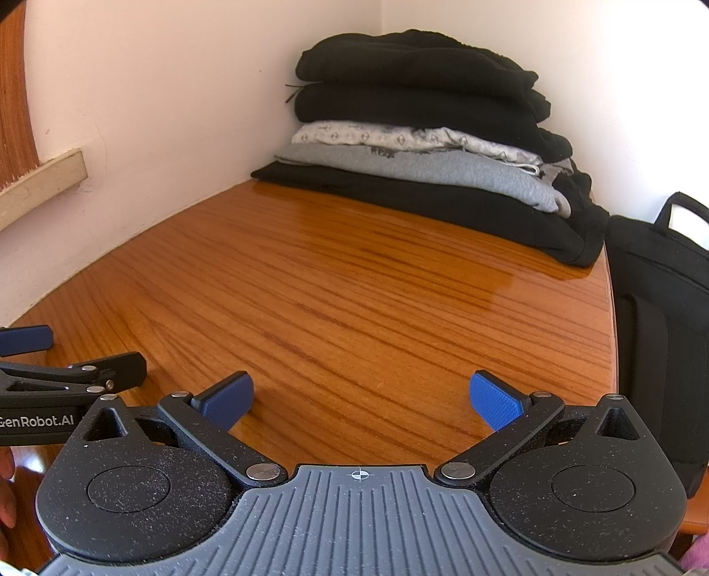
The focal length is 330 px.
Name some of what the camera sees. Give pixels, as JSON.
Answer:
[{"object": "black bag", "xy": [660, 283]}]

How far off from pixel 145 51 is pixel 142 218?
0.21 metres

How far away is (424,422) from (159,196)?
40.0 cm

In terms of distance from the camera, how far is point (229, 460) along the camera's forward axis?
0.198 feet

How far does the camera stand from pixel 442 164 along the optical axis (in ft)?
1.10

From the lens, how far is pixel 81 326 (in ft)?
0.73

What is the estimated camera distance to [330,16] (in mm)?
425

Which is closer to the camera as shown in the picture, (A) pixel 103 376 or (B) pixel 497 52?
(A) pixel 103 376

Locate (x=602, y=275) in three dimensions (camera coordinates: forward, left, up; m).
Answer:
(0.245, -0.221, 0.019)

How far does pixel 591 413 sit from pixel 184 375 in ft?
0.69

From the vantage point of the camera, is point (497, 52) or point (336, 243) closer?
point (336, 243)

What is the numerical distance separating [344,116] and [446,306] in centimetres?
33.5

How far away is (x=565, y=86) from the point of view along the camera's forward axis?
42.0 centimetres

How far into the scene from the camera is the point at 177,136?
34.0 centimetres

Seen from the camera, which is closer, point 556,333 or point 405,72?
point 556,333

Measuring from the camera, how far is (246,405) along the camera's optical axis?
0.413ft

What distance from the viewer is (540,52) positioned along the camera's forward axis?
40.6 cm

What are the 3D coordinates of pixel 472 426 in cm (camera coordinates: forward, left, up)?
(15.6, -5.8, -6.7)
